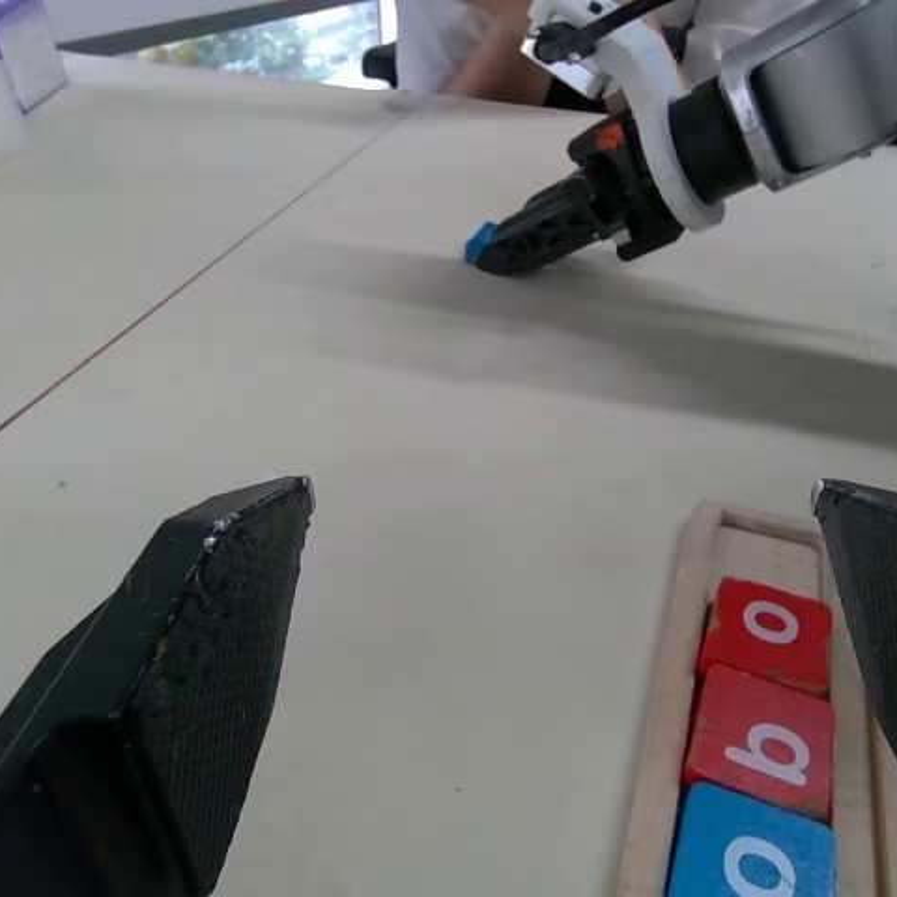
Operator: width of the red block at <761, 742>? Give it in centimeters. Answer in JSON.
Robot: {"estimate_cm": 3.2}
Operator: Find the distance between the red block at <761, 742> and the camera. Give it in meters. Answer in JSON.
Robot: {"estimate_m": 0.172}
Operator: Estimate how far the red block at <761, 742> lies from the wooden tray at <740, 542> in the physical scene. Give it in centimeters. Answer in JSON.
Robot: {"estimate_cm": 7.3}
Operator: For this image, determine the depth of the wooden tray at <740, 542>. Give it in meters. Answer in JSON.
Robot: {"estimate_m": 0.232}
